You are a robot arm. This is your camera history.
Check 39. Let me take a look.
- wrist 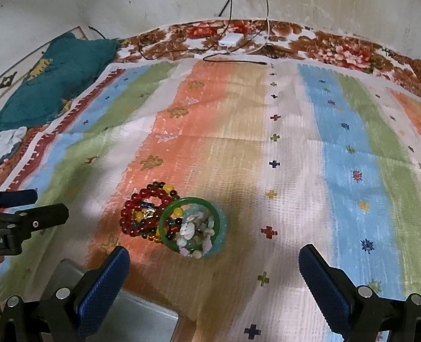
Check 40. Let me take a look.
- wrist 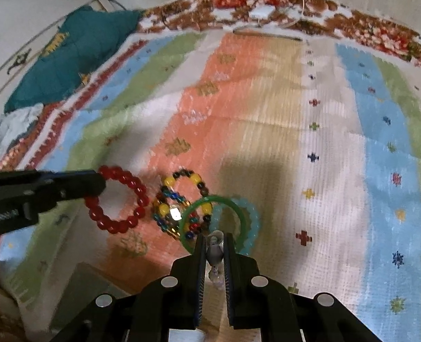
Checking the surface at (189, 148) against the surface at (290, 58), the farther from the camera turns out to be the surface at (290, 58).
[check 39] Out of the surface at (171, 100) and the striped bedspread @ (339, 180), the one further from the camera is the surface at (171, 100).
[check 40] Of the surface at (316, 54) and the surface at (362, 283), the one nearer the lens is the surface at (362, 283).
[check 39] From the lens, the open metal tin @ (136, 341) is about 11 cm away.
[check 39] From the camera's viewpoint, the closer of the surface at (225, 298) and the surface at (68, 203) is the surface at (225, 298).
